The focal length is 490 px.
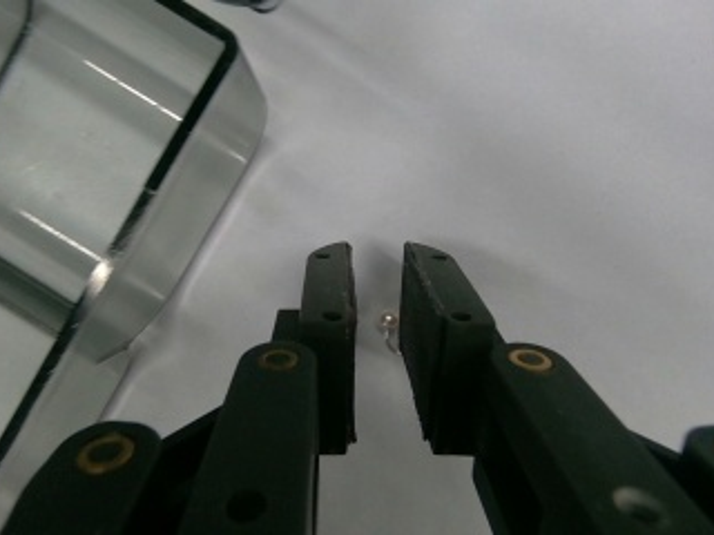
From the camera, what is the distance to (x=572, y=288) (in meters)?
0.118

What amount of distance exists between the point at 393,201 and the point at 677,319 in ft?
0.242

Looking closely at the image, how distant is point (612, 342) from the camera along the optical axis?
0.119m

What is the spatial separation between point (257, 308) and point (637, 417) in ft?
0.315

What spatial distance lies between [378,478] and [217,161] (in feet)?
0.276

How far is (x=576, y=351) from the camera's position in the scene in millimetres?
119

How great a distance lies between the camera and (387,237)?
0.379 feet

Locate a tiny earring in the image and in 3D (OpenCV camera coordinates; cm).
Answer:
(384, 326), at (0.7, 1.4, 11.7)

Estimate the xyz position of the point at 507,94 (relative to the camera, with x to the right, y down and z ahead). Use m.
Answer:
(0.035, -0.040, 0.114)

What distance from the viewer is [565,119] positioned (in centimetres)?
11.4

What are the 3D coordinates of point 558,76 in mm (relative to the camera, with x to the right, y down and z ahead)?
(47, -44, 114)

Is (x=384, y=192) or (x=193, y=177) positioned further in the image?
(x=384, y=192)

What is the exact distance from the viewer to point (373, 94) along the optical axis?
0.371 feet

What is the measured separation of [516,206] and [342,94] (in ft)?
0.159

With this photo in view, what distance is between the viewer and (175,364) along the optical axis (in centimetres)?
11.7

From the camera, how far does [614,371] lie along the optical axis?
11.9 centimetres

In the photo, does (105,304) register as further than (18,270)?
No

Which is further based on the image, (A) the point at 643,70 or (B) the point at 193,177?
(A) the point at 643,70
